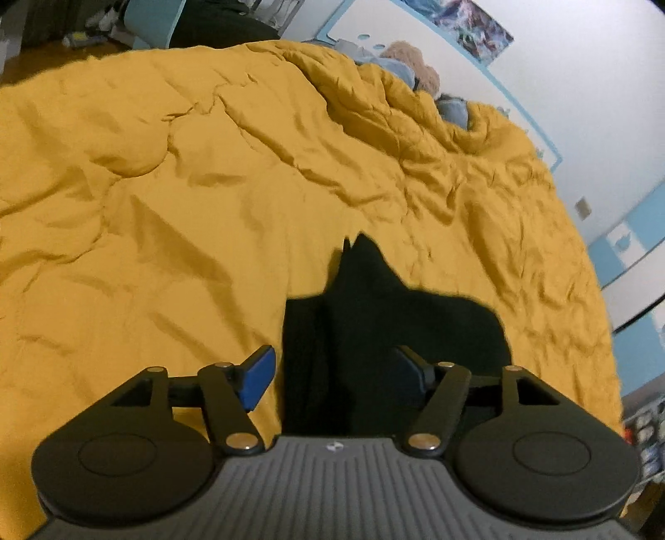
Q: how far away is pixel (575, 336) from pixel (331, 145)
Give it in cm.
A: 69.8 cm
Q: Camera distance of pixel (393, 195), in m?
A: 0.479 m
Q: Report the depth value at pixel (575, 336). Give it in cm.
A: 57.2 cm
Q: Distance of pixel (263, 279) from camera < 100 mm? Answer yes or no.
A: no
